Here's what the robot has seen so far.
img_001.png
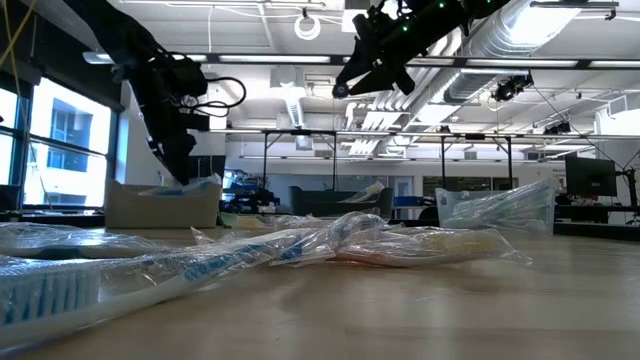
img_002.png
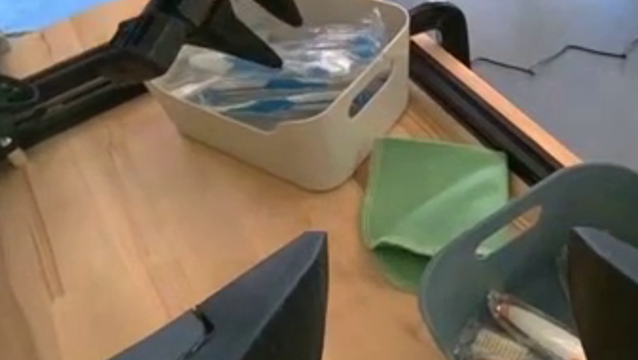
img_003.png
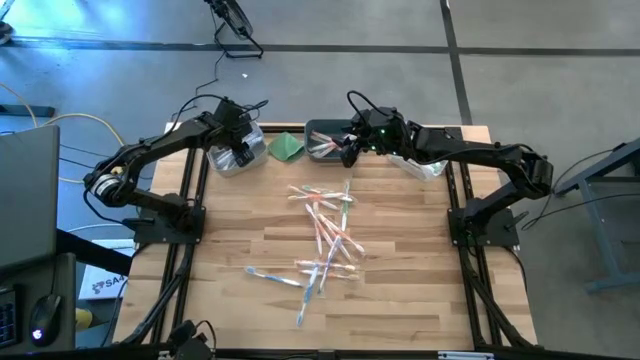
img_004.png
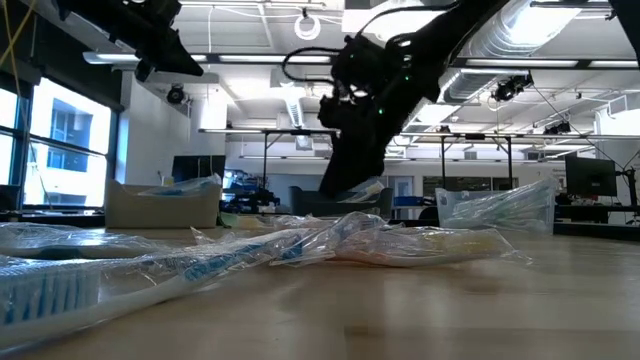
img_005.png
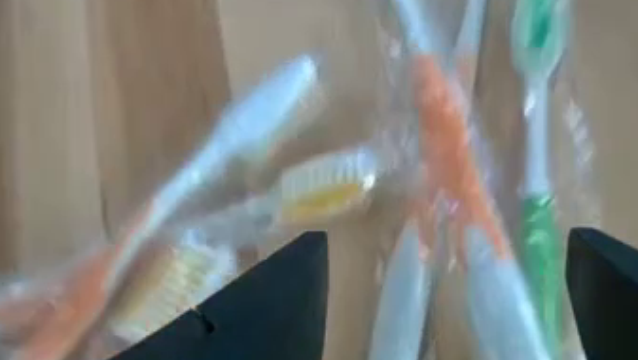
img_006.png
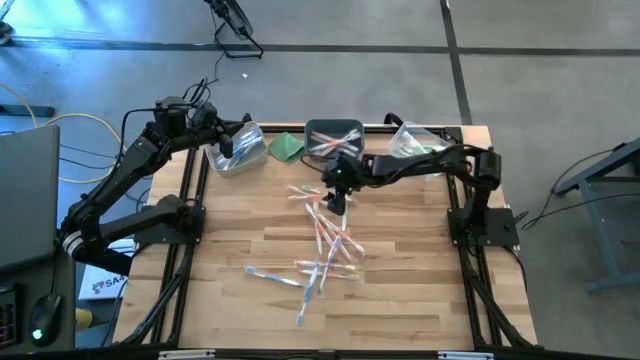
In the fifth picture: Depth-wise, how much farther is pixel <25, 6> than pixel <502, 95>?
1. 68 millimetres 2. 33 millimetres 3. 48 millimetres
3.
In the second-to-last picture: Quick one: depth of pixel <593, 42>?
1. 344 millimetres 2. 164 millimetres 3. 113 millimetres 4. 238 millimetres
2.
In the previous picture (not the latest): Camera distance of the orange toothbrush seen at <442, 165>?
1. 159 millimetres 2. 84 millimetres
1.
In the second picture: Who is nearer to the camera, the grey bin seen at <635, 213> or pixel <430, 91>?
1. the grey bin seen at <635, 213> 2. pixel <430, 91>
1.
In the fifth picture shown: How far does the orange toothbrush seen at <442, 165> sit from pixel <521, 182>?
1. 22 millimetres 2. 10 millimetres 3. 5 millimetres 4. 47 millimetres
1.
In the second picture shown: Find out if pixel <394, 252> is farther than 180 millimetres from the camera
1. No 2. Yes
2.
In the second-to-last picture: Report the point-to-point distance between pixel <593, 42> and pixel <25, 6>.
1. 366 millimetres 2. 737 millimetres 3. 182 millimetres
3.
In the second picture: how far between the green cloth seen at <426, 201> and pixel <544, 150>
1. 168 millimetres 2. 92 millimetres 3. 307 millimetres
2.
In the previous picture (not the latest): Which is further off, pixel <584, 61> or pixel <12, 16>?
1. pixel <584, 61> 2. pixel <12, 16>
2.
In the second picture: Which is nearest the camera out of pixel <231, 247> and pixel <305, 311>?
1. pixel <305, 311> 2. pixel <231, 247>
1.
